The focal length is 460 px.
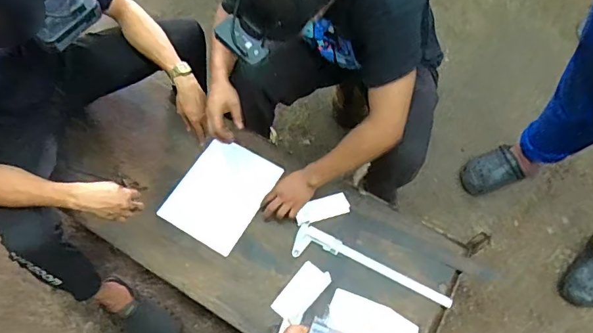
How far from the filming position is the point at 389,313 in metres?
1.086

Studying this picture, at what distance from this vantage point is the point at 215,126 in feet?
3.373

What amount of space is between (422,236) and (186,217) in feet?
1.991

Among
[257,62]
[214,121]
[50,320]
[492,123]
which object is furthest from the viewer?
[492,123]

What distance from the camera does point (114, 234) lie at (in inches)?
44.51

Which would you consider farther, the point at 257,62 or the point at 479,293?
the point at 479,293

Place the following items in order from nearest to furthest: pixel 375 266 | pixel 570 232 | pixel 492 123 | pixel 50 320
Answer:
pixel 375 266 < pixel 50 320 < pixel 570 232 < pixel 492 123

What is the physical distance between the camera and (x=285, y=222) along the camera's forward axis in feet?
3.823

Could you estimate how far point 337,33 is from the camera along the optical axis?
42.15 inches

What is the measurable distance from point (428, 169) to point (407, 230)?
471mm

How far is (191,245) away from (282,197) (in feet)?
0.867

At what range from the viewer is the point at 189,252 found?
1145 mm

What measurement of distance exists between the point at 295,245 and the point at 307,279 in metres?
0.088

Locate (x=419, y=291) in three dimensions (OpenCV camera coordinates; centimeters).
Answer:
(29.4, 29.9, 110.7)

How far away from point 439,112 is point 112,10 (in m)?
1.181

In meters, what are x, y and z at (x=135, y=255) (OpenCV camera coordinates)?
(-0.399, 0.220, 1.128)

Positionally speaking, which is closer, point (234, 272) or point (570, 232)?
point (234, 272)

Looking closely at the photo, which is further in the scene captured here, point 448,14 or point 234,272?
point 448,14

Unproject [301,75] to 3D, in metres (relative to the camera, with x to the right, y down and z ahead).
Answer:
(0.012, -0.244, 1.234)

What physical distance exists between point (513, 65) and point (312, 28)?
1.104m

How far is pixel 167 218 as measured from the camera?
45.85 inches

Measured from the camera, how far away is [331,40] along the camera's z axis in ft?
3.631

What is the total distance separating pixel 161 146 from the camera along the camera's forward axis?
1.323 meters
